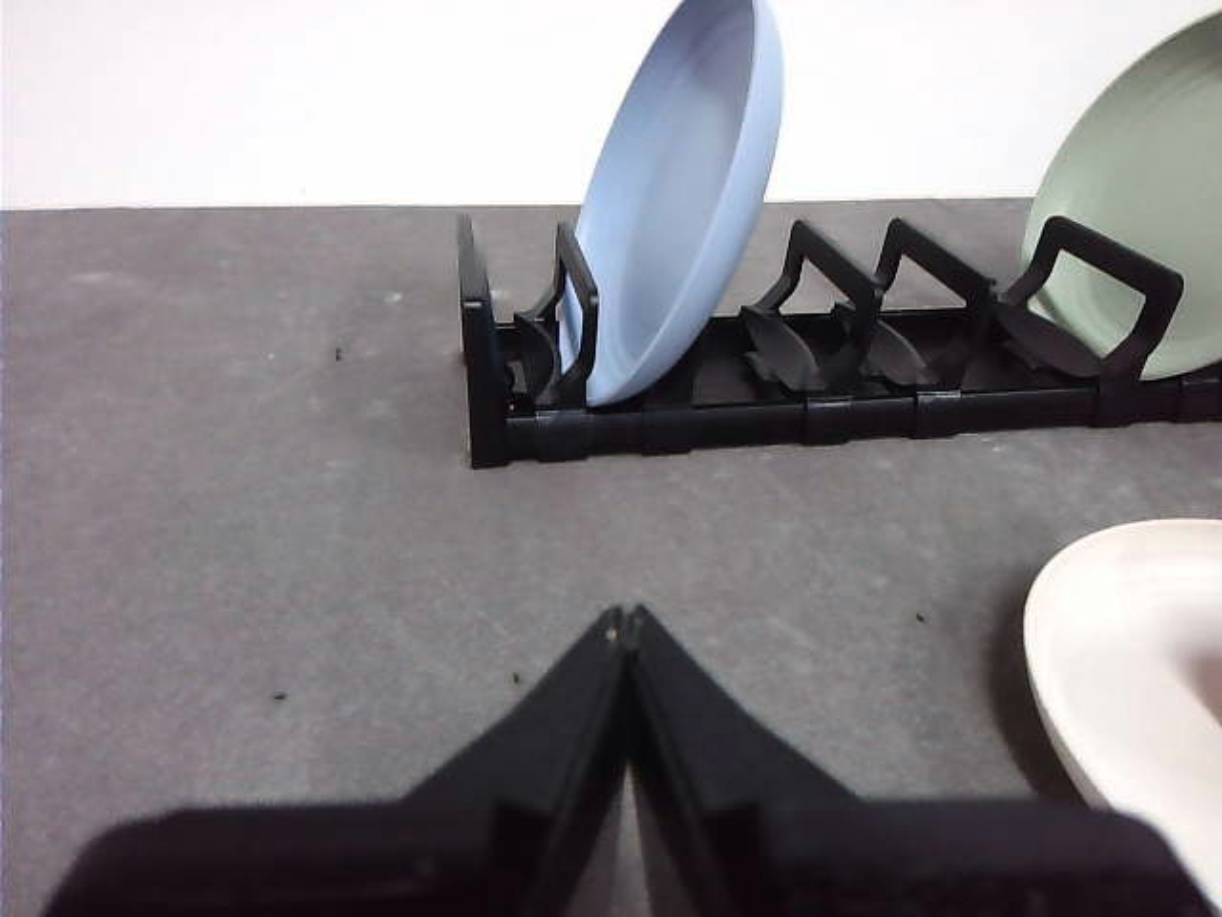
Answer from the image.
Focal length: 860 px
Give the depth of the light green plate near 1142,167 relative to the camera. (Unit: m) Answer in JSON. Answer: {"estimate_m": 0.49}
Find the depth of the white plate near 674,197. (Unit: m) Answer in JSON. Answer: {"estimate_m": 0.42}
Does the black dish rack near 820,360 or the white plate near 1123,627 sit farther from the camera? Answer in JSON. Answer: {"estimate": "black dish rack"}
